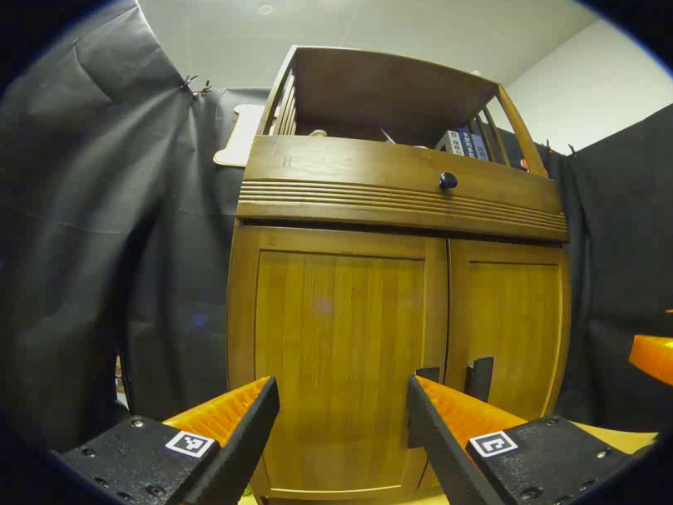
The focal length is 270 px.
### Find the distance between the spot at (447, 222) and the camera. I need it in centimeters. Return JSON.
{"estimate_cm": 31.3}

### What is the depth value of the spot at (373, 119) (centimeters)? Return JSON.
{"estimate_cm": 73.0}

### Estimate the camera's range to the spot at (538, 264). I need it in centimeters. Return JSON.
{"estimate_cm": 31.9}

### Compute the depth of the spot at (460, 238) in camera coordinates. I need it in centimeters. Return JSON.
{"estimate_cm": 32.0}

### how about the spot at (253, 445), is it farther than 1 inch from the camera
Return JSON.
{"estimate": true}

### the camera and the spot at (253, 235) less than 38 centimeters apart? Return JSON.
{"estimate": true}

